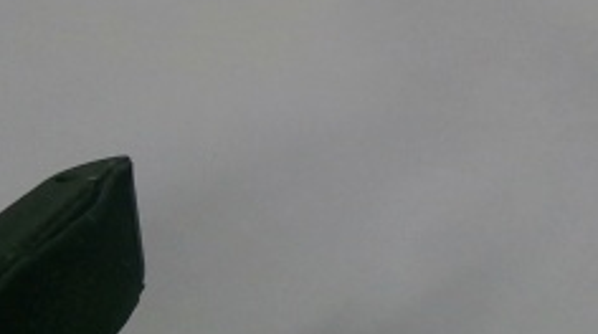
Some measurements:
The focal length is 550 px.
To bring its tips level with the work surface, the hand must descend 49 mm.
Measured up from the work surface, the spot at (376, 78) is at 0 mm.
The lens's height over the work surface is 137 mm.
